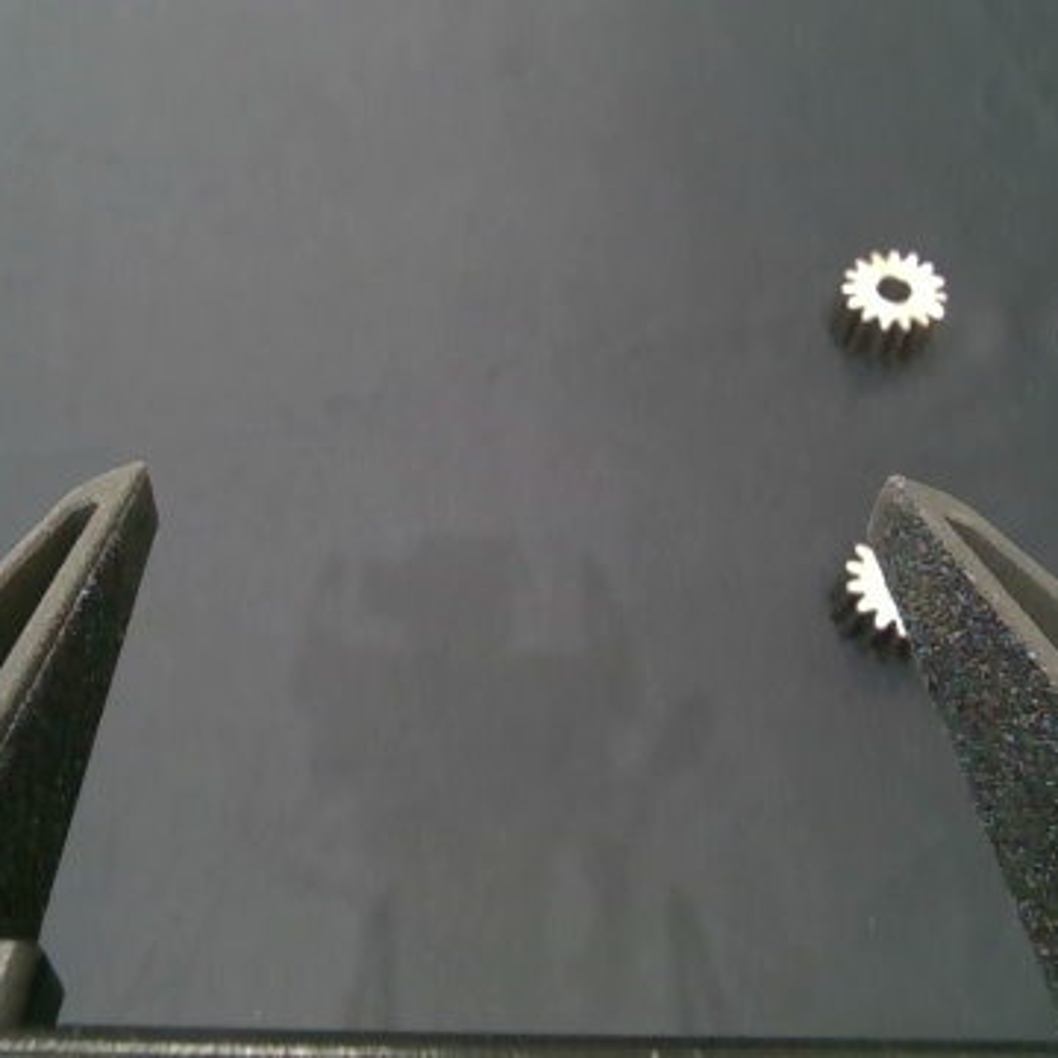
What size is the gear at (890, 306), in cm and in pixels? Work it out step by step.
True size ≈ 4.6 cm
Edge pixels: (882, 357), (900, 253)
Apparent size = √((900 - 882)² + (357 - 253)²) = 106 px
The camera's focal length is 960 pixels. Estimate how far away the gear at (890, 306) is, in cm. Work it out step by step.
Depth = focal length × true size / apparent size = 960 × 4.6 / 106 = 41.7 cm
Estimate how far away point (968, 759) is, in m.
0.103
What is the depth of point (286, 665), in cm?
38.1
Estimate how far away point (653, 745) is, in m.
0.354
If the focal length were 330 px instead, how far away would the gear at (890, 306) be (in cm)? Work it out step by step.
Depth = focal length × true size / apparent size = 330 × 4.6 / 106 = 14.3 cm
